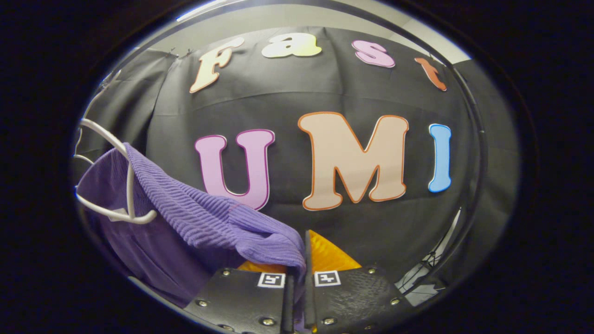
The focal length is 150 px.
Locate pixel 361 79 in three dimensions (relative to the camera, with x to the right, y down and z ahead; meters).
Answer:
(0.221, -0.358, 0.385)

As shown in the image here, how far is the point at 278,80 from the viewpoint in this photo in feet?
1.308

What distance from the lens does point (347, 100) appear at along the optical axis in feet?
1.274

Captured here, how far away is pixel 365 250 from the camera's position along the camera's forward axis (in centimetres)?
43.9

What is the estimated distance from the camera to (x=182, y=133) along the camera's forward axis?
1.434 feet

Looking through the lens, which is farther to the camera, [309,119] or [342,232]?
[342,232]

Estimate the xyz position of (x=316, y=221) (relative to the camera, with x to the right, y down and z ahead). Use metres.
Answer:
(0.060, 0.183, 0.444)

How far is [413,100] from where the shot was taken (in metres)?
0.374

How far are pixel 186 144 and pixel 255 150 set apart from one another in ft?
0.993

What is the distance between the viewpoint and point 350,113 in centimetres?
38.9

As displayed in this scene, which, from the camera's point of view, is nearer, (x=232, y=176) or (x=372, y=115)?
(x=372, y=115)

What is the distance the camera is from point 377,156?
1.275 ft

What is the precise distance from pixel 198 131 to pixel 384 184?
2.212 feet

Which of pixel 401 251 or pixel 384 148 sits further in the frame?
pixel 401 251

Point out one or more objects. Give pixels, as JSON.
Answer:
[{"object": "garment", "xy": [204, 218]}, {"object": "hanger", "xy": [129, 185]}]

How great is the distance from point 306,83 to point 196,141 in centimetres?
44.0

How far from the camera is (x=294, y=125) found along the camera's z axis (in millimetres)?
402

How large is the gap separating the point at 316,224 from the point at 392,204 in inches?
10.85
